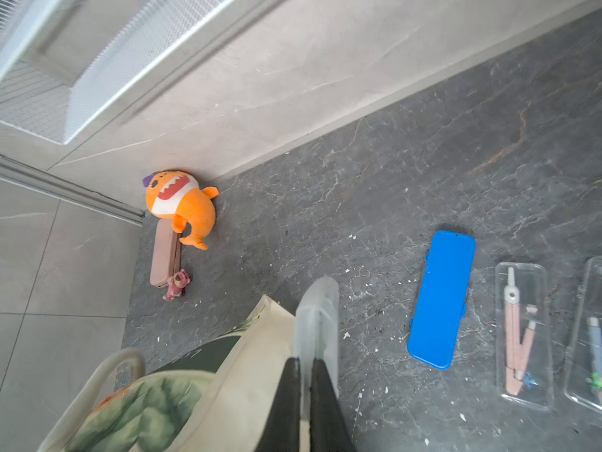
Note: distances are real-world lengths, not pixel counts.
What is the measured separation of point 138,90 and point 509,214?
615mm

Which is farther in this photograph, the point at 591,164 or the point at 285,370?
the point at 591,164

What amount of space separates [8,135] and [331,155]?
0.663 m

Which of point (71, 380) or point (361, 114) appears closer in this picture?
point (361, 114)

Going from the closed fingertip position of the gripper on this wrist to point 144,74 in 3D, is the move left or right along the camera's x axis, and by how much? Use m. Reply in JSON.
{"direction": "left", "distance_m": 0.186}

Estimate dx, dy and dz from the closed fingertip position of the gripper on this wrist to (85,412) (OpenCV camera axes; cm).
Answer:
(-17.2, 8.5, 10.8)

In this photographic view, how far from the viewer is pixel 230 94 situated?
47.1 centimetres

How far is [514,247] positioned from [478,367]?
145mm

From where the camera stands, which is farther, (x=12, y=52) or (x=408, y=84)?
(x=408, y=84)

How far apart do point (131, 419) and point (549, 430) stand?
401mm

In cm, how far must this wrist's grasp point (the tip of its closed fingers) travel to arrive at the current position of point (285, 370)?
1.4

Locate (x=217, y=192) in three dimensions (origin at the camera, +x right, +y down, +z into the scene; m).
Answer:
(-0.204, -0.076, 0.627)

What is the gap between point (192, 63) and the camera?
420 millimetres

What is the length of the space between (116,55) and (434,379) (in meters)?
0.586

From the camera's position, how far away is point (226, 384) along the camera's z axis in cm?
25.0

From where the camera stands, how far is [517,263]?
0.303 m

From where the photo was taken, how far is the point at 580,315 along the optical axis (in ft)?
0.868

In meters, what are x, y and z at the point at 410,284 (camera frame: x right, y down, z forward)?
(0.158, 0.078, 0.359)

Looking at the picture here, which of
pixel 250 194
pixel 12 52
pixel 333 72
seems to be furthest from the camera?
pixel 250 194

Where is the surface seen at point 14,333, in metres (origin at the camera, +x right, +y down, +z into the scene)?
(-0.604, 0.213, 0.552)

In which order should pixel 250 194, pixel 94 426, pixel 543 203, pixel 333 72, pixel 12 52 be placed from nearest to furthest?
pixel 94 426, pixel 12 52, pixel 543 203, pixel 333 72, pixel 250 194

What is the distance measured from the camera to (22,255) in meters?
0.592

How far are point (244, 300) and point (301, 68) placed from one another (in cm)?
40.4

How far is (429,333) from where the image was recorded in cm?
31.8

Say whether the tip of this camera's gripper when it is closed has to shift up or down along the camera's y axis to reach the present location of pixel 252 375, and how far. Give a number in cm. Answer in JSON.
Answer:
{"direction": "down", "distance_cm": 9.8}

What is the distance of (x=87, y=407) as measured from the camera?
205 millimetres

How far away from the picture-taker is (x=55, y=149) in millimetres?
578
